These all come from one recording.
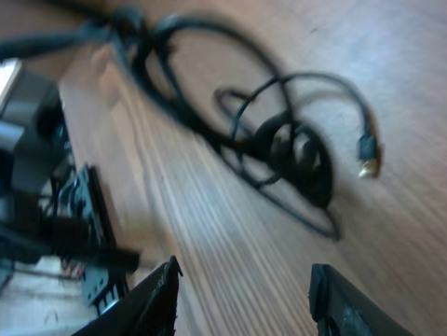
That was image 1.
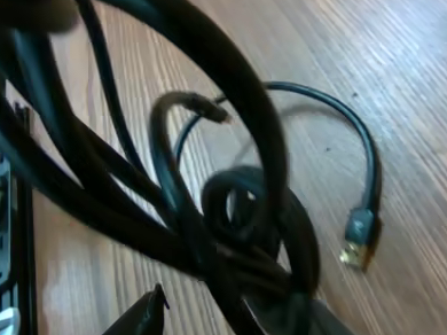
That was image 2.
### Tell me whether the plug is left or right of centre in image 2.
Right

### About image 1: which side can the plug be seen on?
Right

